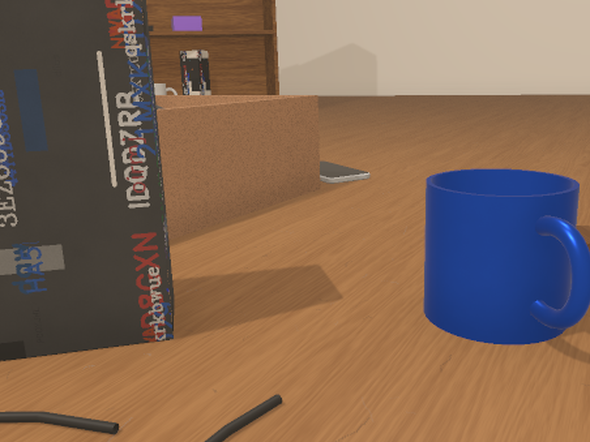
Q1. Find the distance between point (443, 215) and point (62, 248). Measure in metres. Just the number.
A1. 0.209

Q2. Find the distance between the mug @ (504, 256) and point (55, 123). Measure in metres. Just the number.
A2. 0.244

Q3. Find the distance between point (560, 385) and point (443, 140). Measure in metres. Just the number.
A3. 0.953

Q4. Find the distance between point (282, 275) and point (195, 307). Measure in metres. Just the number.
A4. 0.078

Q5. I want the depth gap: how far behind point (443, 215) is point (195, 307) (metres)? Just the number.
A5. 0.065

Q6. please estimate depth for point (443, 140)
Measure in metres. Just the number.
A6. 1.171

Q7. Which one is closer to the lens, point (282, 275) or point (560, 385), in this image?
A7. point (560, 385)

